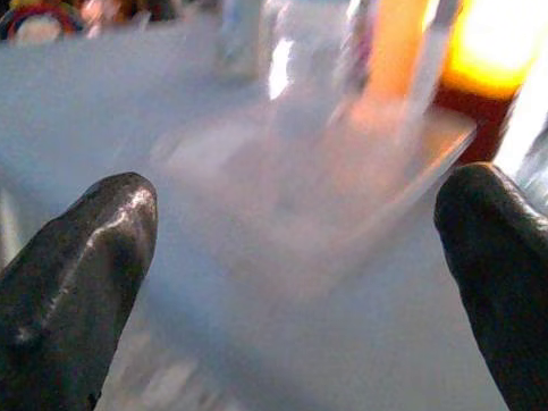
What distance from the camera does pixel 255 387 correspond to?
0.560ft

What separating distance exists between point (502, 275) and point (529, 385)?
0.017 metres

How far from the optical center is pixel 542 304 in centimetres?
7.0

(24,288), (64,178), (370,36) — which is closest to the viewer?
(24,288)

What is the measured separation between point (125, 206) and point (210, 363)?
11.1 cm

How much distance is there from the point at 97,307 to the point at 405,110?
333 mm

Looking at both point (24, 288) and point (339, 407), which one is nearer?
point (24, 288)

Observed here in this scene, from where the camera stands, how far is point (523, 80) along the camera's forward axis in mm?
290

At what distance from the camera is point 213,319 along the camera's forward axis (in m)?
0.186

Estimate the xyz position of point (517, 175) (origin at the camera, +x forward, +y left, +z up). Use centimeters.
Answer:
(30.7, -16.1, 2.0)

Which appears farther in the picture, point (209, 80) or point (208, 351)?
point (209, 80)

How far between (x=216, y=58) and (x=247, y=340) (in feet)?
1.110

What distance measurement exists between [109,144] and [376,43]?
0.212m

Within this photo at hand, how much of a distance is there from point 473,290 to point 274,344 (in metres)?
0.103

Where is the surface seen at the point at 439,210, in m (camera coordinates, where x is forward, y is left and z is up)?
(0.099, -0.035, -0.001)

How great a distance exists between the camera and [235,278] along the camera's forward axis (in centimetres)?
20.3

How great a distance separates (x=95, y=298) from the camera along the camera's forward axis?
0.070 metres

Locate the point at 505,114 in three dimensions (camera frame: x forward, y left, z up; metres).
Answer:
(0.302, -0.151, 0.060)

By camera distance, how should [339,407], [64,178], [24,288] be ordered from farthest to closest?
[64,178]
[339,407]
[24,288]

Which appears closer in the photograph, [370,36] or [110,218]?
[110,218]

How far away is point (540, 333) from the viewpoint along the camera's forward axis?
0.071 m

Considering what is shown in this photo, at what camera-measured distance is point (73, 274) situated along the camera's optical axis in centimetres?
6.4

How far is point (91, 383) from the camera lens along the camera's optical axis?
0.227 feet
